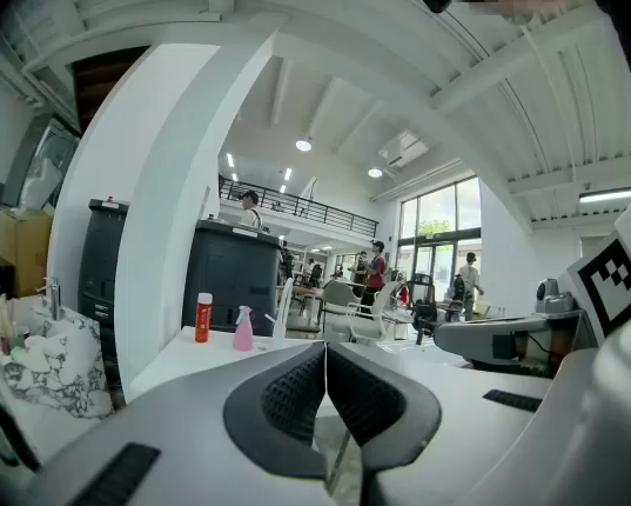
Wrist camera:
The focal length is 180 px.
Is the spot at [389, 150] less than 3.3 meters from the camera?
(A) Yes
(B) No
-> B
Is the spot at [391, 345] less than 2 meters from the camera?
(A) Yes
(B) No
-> A
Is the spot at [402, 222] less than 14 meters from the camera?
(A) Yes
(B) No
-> A
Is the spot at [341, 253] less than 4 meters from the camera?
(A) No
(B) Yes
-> A
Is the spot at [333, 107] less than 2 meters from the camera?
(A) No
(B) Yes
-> A
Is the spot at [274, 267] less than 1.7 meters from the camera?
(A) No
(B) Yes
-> B
